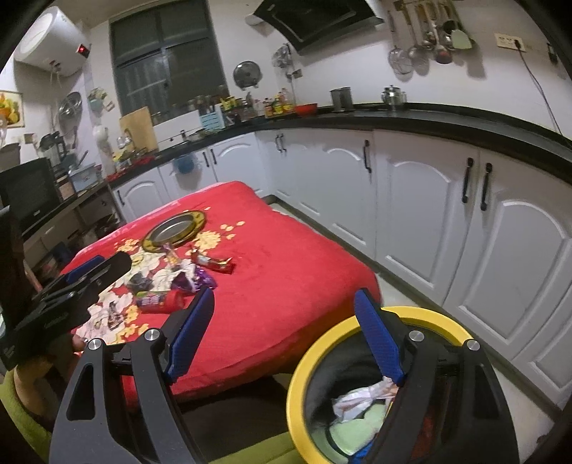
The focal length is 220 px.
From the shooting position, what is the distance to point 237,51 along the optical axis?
5.494 ft

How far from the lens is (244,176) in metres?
1.752

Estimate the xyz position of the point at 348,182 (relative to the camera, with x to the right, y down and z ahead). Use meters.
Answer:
(0.282, -0.230, 0.921)

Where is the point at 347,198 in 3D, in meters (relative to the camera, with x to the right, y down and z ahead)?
(0.292, -0.167, 0.979)

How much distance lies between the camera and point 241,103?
1.897 meters

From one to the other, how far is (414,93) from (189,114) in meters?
1.945

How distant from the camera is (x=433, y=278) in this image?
0.653 m

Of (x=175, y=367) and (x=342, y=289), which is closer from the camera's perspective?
(x=175, y=367)

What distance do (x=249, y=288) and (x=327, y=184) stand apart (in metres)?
0.871

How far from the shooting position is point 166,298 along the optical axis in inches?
11.72

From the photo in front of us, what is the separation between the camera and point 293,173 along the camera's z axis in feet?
4.567

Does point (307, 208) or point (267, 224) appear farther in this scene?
point (307, 208)

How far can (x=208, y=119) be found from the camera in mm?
1887

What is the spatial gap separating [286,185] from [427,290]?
1.173 metres

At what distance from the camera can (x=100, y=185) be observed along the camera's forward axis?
1.097 m

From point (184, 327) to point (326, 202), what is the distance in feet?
3.733

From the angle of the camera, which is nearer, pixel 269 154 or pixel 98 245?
pixel 98 245

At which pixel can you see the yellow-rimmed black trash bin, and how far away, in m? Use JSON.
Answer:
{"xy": [321, 342], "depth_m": 0.280}
